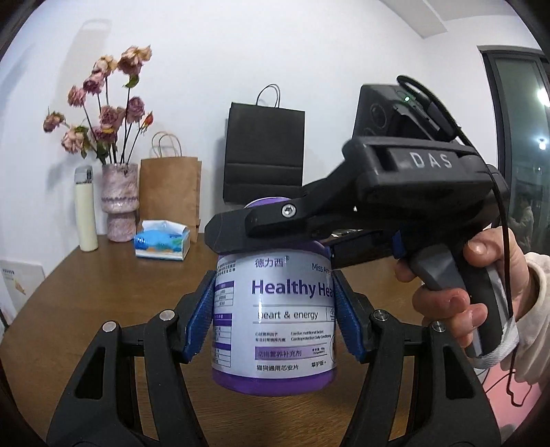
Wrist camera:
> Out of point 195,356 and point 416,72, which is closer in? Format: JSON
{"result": "point 195,356"}
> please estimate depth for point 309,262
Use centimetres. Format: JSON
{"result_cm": 9.5}
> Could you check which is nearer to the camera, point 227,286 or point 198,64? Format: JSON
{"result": "point 227,286"}
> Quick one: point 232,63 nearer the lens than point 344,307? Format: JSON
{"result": false}
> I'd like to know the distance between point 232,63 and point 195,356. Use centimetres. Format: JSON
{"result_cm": 84.2}
